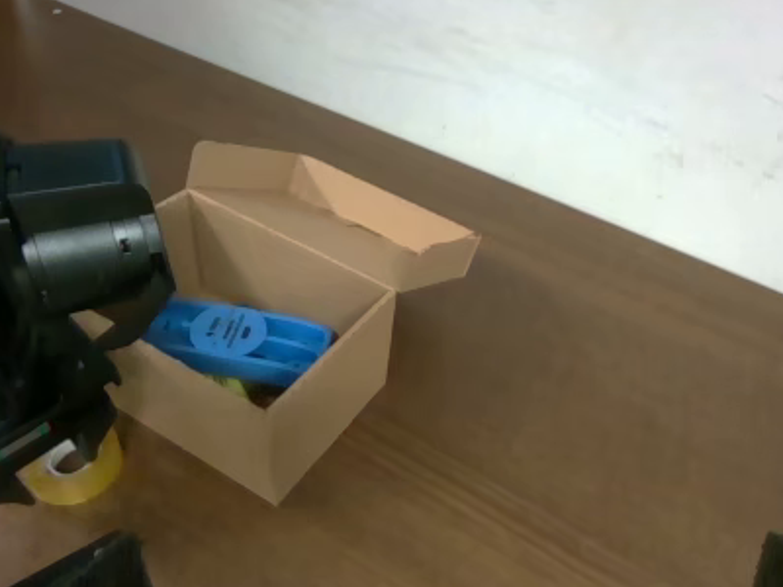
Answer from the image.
(1) fingertips to the yellow tape roll at x=61, y=488, forward component along the gripper's axis only? Round it.
Solution: 24 cm
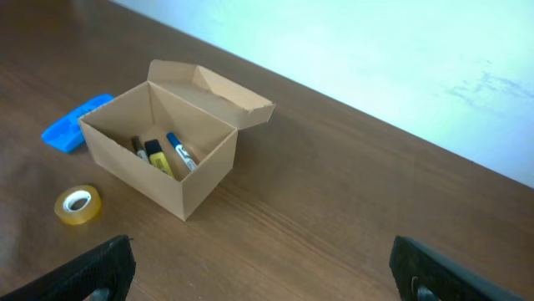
(2) fingertips to the yellow tape roll, forward component along the gripper's axis only? Round it.
Solution: 26 cm
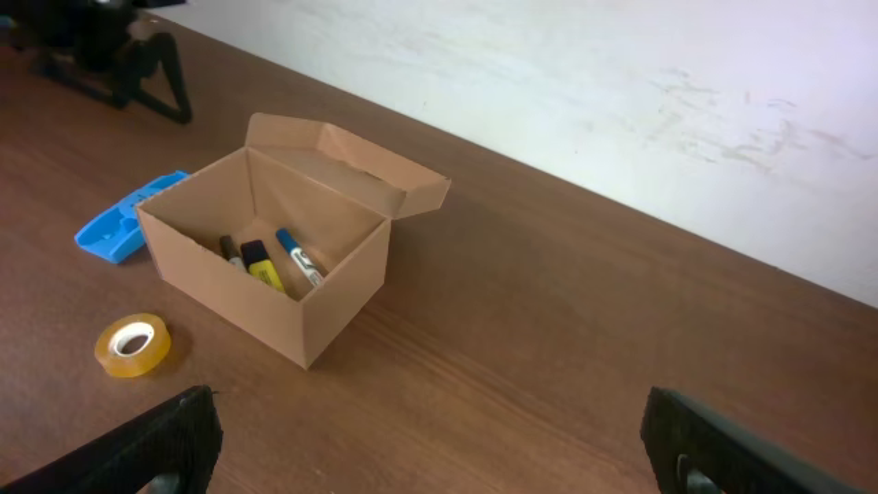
(3) fingertips to the yellow tape roll, forward component along the gripper's axis only? Round it.
Solution: 23 cm
